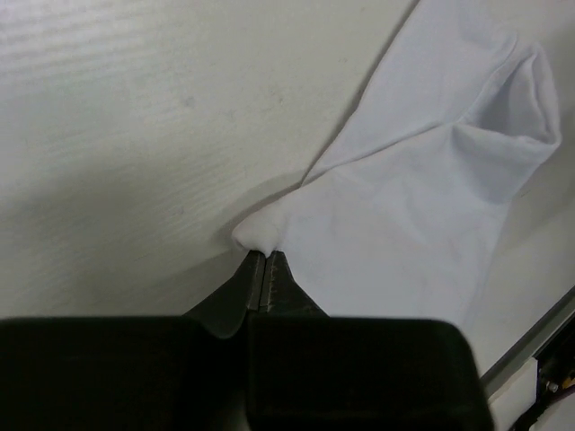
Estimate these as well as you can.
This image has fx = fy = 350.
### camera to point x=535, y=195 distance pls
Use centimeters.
Close to 28.9 centimeters.

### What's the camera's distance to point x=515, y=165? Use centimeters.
The camera is 22.1 centimeters from point x=515, y=165.

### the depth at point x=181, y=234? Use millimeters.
It's 145 millimeters away.

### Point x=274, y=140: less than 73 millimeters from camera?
Nope.

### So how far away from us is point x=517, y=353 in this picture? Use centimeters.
About 35.3 centimeters from the camera.

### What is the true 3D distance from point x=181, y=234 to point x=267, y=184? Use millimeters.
Straight line: 43 millimeters.

